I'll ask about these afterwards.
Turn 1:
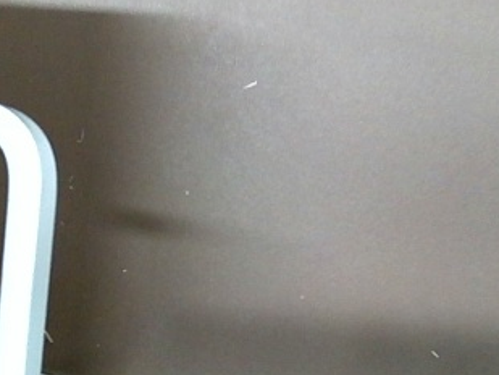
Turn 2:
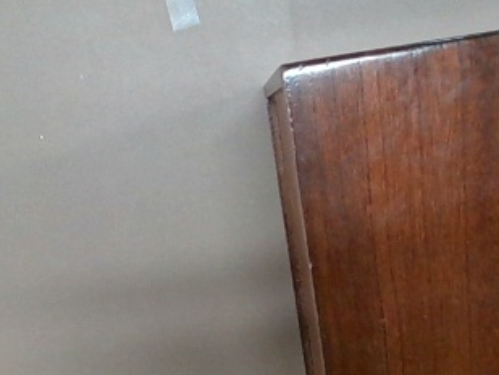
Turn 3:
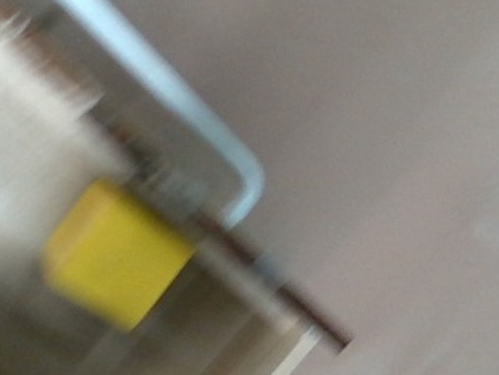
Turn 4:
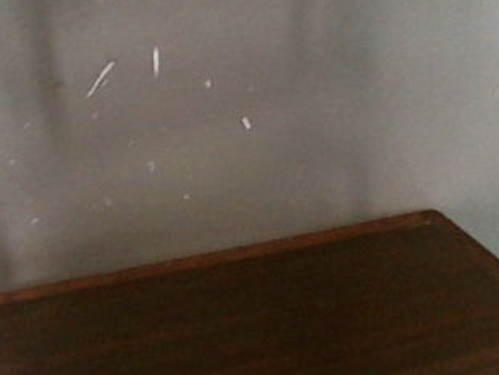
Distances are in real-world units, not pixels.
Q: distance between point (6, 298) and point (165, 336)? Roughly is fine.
It's about 0.08 metres.

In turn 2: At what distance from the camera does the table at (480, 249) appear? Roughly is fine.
Somewhere near 0.36 metres.

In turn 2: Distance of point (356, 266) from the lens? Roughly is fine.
Roughly 0.36 metres from the viewpoint.

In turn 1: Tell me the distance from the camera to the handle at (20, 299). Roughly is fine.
About 0.14 metres from the camera.

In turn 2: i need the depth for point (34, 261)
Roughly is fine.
0.56 metres from the camera.

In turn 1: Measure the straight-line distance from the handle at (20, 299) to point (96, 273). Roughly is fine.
That's roughly 0.16 metres.

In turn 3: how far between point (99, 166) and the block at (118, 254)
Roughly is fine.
About 0.06 metres apart.

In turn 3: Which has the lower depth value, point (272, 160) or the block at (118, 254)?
The block at (118, 254) is closer to the camera.

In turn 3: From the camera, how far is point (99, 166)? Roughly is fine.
Close to 0.35 metres.

